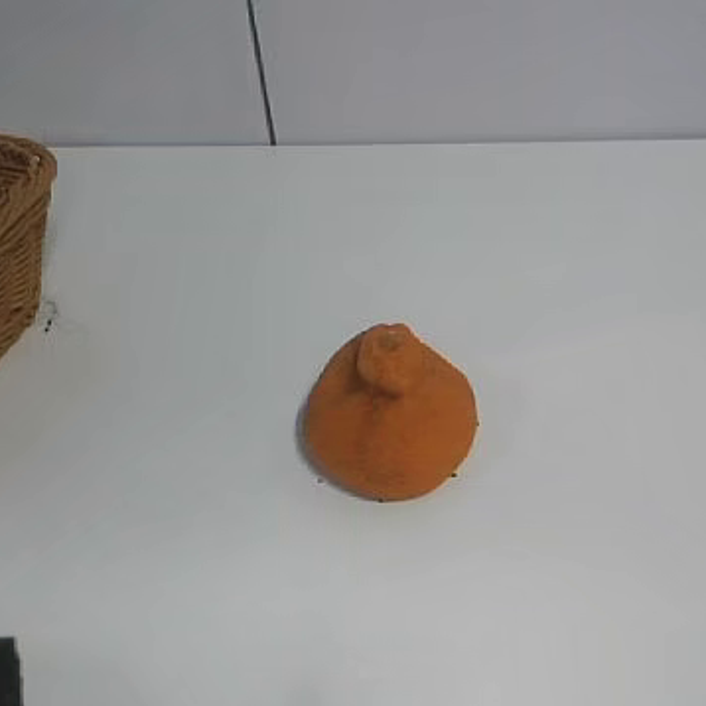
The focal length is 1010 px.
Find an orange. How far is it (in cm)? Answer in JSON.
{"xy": [391, 415], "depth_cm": 44.7}
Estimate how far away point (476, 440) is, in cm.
49.1
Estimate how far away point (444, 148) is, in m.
0.68
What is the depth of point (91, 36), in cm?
64.4
